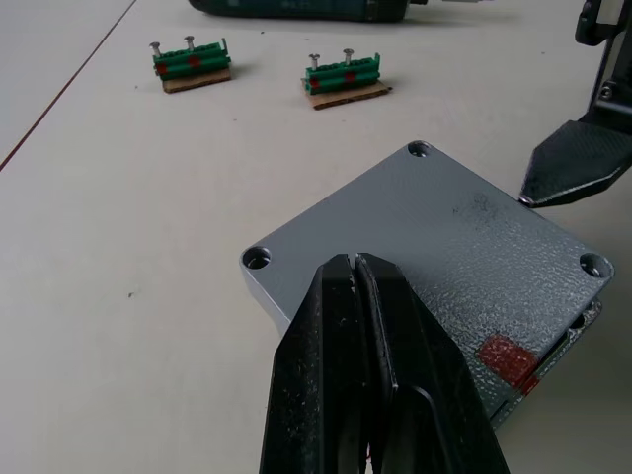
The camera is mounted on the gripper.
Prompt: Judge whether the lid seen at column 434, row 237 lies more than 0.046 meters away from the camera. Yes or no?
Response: Yes.

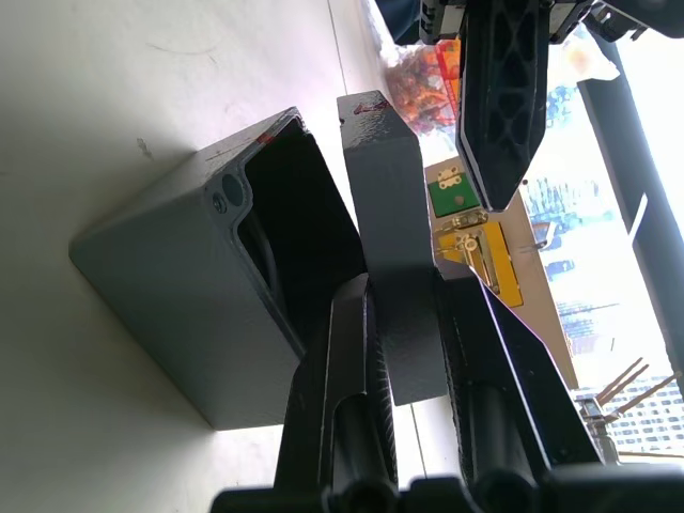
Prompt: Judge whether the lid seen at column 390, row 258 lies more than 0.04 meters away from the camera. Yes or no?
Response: Yes.

